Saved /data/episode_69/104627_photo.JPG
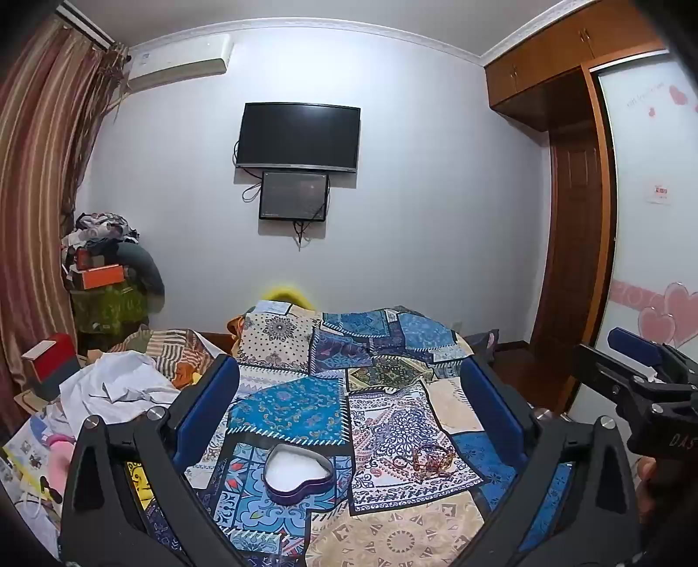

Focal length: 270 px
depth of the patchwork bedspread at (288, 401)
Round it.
about 49 cm

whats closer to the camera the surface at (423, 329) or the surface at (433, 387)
the surface at (433, 387)

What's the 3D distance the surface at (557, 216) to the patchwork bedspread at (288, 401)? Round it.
about 236 cm

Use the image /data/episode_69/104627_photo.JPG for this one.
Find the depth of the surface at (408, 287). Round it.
about 179 cm

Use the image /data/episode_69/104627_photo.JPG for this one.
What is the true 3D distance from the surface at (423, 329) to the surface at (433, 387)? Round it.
about 44 cm

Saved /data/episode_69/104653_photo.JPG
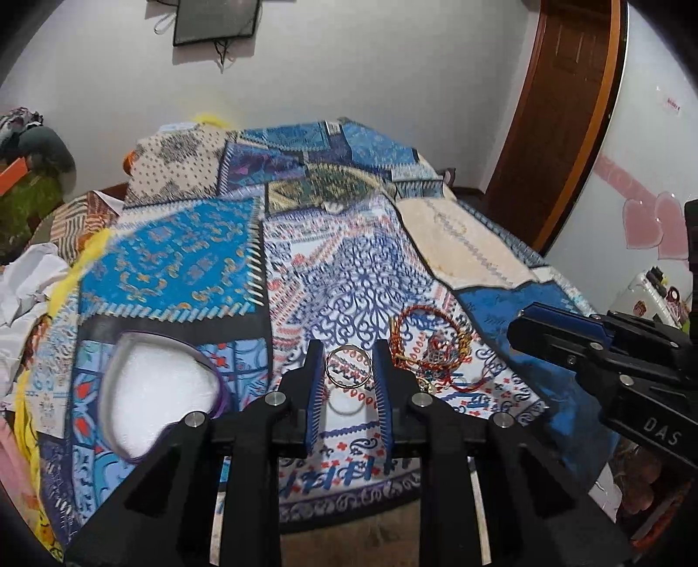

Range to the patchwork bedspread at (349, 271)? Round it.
about 22 cm

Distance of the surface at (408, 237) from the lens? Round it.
about 28 cm

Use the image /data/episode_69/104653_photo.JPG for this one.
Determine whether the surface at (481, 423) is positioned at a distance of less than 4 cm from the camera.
no

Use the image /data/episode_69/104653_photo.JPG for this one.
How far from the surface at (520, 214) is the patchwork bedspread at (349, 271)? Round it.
about 197 cm

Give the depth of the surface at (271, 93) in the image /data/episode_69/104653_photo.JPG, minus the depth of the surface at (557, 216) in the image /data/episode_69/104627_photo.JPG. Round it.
-63 cm

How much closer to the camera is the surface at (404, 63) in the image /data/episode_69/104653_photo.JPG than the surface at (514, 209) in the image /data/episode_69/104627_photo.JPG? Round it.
67 cm

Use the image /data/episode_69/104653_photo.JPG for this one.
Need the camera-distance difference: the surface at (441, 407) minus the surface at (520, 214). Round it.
about -158 cm

